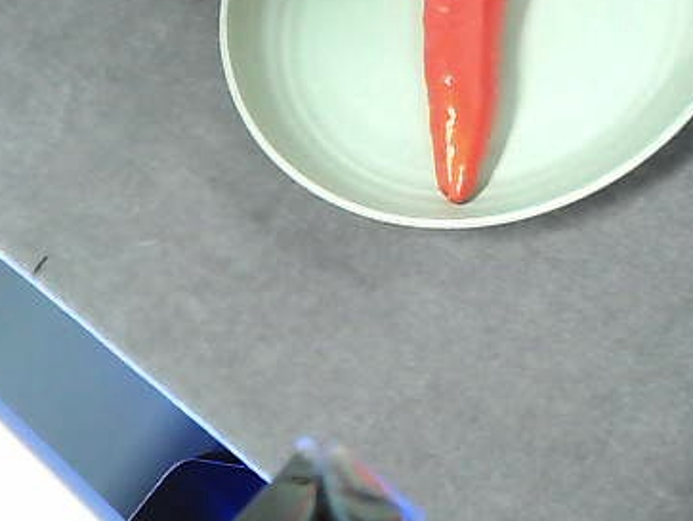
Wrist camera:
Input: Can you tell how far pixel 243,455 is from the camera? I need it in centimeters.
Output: 32.1
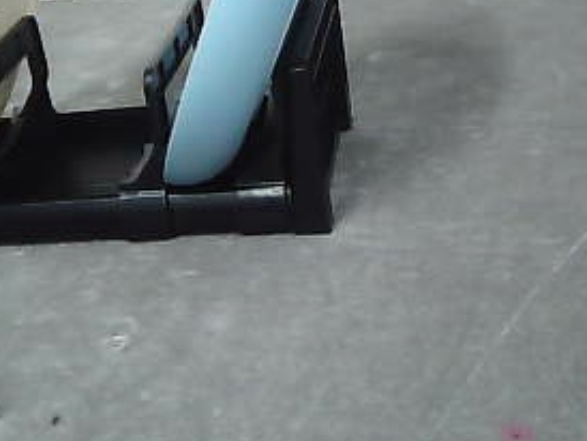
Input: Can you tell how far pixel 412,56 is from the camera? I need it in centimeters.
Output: 58.2
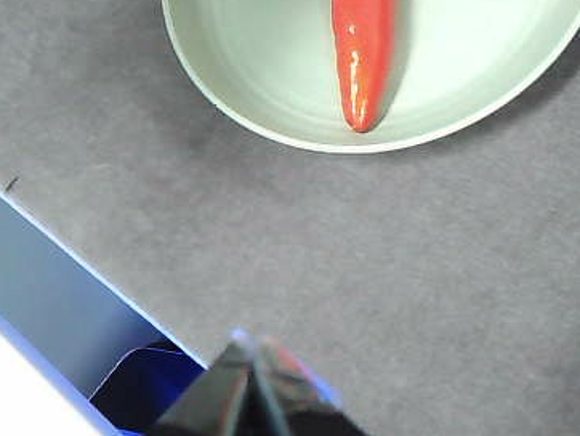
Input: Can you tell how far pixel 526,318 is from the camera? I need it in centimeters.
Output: 29.5
